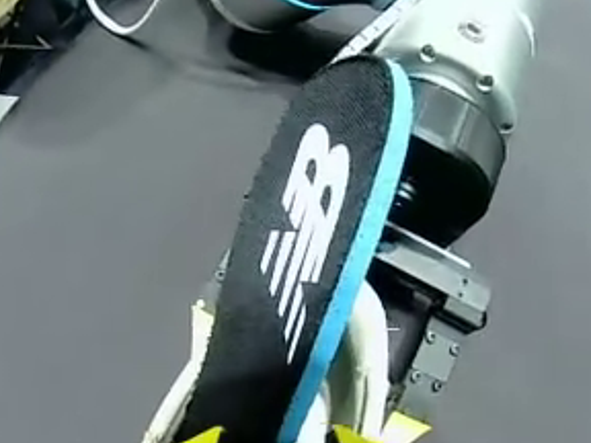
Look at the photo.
### Pixel column 555, row 29 is further than pixel column 165, row 105 by how much? I need it in millimetres. Digits only.
106

### How far into the scene is pixel column 31, row 245, counting from the camera? I need it in millimetres. Digits only.
267

### Say the depth of pixel column 23, row 366. I need it in millimetres. Digits only.
222

